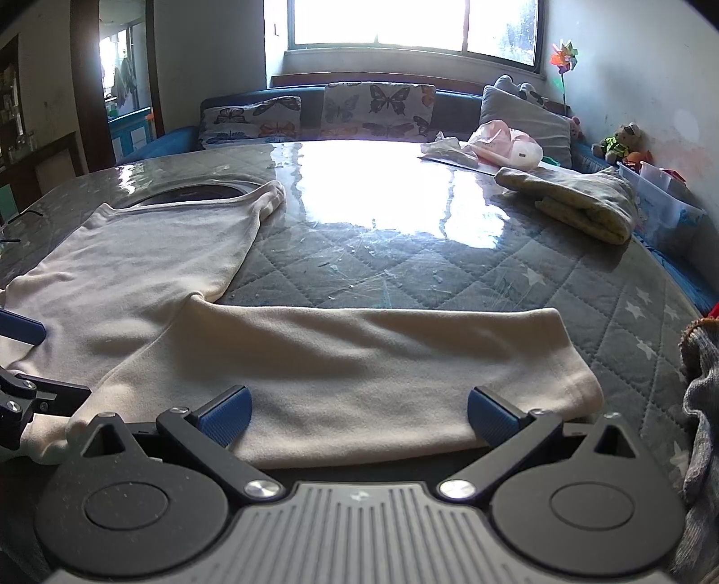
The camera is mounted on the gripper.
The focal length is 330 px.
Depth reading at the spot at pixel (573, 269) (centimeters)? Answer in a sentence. It's roughly 25.2 centimeters from the lens.
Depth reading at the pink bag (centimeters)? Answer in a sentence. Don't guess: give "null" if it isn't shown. It's about 45.7 centimeters away.
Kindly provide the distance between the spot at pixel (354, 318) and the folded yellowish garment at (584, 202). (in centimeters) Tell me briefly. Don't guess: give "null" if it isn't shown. Around 30.5 centimeters.
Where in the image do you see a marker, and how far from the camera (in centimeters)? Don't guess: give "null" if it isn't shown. null
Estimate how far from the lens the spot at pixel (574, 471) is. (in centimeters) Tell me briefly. 5.3 centimeters.
